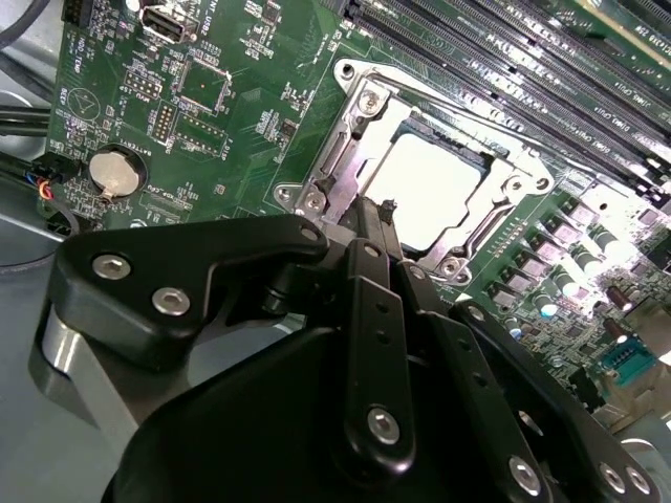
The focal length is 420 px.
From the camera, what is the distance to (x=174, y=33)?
0.444ft

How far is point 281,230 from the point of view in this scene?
0.106m

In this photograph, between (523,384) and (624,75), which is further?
(624,75)

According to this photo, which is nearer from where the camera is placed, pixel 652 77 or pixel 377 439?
pixel 377 439

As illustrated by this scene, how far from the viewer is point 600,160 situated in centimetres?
16.6

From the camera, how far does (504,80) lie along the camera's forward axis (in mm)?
151

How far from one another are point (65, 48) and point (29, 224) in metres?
0.079

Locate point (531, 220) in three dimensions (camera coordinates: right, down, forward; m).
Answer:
(0.088, -0.013, 0.184)

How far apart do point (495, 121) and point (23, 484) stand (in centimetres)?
19.5

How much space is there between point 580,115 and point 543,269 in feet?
0.242

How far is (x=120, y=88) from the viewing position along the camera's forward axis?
0.515ft

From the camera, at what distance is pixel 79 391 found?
0.072 m

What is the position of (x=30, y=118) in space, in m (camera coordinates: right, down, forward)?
(-0.129, -0.055, 0.174)

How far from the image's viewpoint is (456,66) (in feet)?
0.482

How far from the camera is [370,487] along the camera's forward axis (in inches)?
2.41

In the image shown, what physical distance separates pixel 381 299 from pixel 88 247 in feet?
0.196

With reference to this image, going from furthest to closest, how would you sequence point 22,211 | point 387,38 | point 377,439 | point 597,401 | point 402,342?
point 597,401, point 22,211, point 387,38, point 402,342, point 377,439

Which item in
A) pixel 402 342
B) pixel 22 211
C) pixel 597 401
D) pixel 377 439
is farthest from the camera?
pixel 597 401

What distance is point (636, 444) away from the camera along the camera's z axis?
205 mm

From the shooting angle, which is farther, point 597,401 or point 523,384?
point 597,401

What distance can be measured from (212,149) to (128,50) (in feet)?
0.147

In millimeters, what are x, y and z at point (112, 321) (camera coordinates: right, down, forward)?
(-36, 12, 67)
